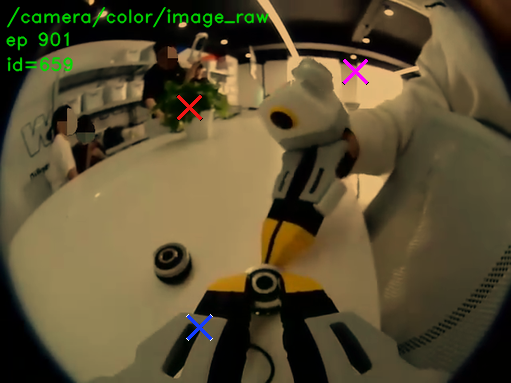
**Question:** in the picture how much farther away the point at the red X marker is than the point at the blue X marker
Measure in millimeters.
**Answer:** 543

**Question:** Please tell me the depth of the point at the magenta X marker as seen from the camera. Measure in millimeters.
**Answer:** 3397

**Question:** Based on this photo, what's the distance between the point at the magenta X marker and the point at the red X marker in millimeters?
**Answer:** 5287

